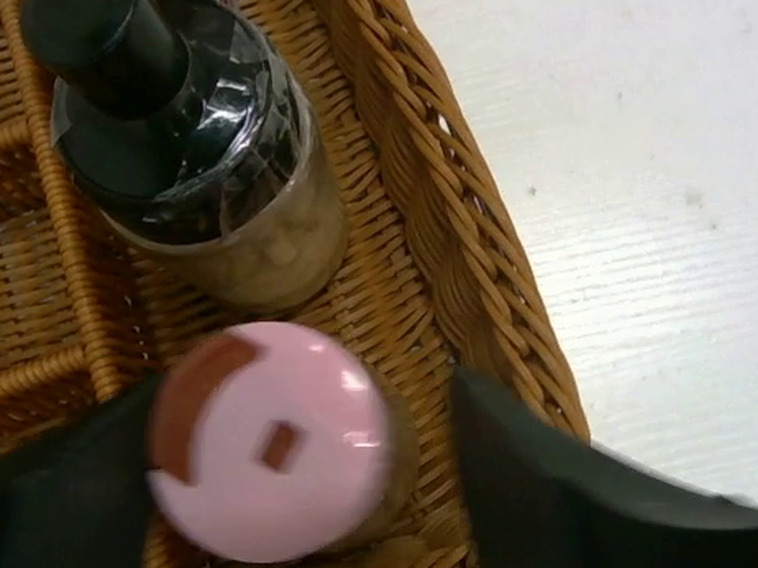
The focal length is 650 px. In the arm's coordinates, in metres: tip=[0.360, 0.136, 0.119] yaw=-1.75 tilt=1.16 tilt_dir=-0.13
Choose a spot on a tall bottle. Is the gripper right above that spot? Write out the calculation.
Tall bottle: at (184, 123)
Where the gripper would land: (309, 384)
Error right in the picture ≈ -0.021 m
Error up in the picture ≈ 0.051 m
Picture right, in the arm's axes = (cos(yaw), sin(yaw)) = (cos(-1.75), sin(-1.75)) = (-0.178, -0.984)
Picture up, in the arm's axes = (-sin(yaw), cos(yaw)) = (0.984, -0.178)
Move = error right × picture right + error up × picture up = -0.021 × (-0.178, -0.984) + 0.051 × (0.984, -0.178) = (0.054, 0.012) m
New position = tip + move = (0.360, 0.136) + (0.054, 0.012) = (0.414, 0.148) m
Distance to move = √(0.054² + 0.012²) = 0.055 m
Lined up (within 0.02 m)? 0.055 ≥ 0.02, so no
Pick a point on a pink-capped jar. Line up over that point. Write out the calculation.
Pink-capped jar: at (286, 458)
Where the gripper would land: (309, 384)
Error right in the picture ≈ 0.001 m
Error up in the picture ≈ -0.019 m
Picture right, in the arm's axes = (cos(yaw), sin(yaw)) = (cos(-1.75), sin(-1.75)) = (-0.178, -0.984)
Picture up, in the arm's axes = (-sin(yaw), cos(yaw)) = (0.984, -0.178)
Move = error right × picture right + error up × picture up = 0.001 × (-0.178, -0.984) + (-0.019) × (0.984, -0.178) = (-0.019, 0.002) m
New position = tip + move = (0.360, 0.136) + (-0.019, 0.002) = (0.341, 0.138) m
Distance to move = √((-0.019)² + 0.002²) = 0.019 m
Lined up before the move (within 0.02 m)? 0.019 < 0.02, so yes
